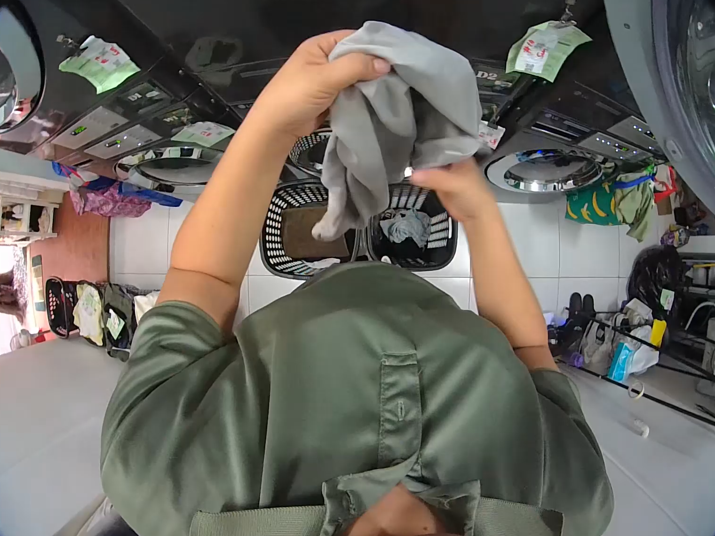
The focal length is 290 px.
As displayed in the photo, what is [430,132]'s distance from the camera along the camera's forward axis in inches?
11.50

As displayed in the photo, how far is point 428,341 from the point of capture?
224mm

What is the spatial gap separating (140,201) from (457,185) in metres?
1.909

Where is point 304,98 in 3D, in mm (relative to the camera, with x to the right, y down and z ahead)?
(-37, -116, 173)

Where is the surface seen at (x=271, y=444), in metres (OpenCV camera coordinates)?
(-0.049, 0.101, 0.138)

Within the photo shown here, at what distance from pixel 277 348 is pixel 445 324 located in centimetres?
13.9

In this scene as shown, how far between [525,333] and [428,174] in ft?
0.705

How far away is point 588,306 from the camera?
129.2 cm

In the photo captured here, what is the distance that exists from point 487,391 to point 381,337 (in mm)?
95

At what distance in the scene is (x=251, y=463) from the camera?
0.420 ft

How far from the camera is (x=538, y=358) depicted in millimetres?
290

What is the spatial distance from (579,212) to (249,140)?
1480 millimetres

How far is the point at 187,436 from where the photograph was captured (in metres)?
0.130

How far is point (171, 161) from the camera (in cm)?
106.1

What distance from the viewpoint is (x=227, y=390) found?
0.164 metres

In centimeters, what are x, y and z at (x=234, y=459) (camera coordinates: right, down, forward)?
(-7.1, 11.0, 12.8)

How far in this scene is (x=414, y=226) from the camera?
1350 millimetres

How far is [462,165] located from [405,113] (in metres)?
0.086
